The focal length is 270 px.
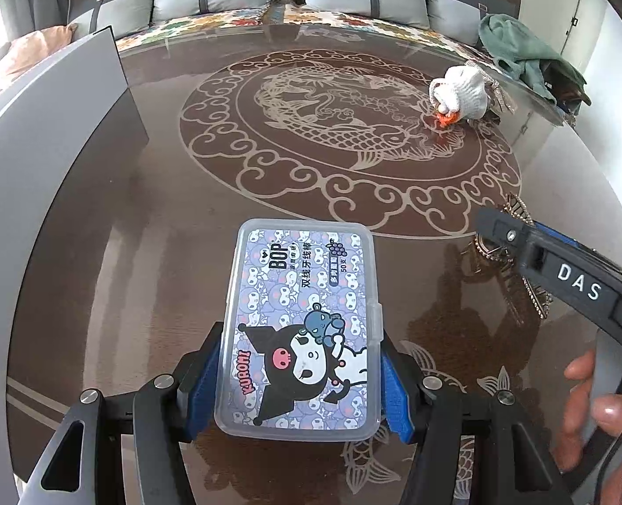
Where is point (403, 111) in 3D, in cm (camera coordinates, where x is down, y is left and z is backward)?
(-14.4, -9.5, -23.8)

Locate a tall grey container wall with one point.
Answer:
(38,174)

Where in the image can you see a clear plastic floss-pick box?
[302, 306]

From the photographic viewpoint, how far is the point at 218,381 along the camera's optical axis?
84mm

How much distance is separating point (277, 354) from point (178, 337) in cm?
6.2

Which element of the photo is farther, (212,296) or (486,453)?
(212,296)

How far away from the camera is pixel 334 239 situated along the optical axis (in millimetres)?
112

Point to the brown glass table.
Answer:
(170, 236)

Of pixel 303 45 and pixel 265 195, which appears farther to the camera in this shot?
pixel 303 45

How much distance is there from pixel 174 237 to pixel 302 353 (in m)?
0.106

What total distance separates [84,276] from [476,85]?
388 mm

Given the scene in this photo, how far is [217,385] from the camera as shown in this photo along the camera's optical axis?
3.30 inches

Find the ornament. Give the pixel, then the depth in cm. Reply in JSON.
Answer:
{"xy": [518, 210], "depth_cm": 18.7}

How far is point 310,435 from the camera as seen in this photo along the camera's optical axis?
0.078 metres

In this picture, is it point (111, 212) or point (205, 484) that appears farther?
point (111, 212)

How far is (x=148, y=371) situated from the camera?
0.108 m

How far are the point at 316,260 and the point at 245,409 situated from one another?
6.2 cm

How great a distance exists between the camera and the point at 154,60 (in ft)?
0.994

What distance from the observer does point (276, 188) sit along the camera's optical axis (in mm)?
169

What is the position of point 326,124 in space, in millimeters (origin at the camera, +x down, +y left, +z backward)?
(-107, -14, -210)

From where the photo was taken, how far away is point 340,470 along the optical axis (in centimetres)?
9.4
